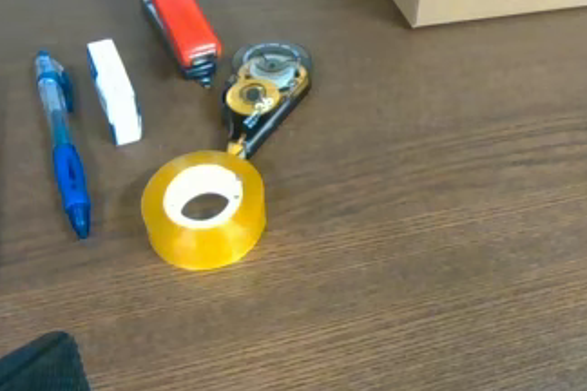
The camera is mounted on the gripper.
**Turning the photo 90 degrees so its left edge becomes the bottom, would the yellow tape roll be above or below the gripper?**
below

**Stitching this image onto the right end of a panorama, would the yellow tape roll sit nearer the stitch line than the far edge?**
yes

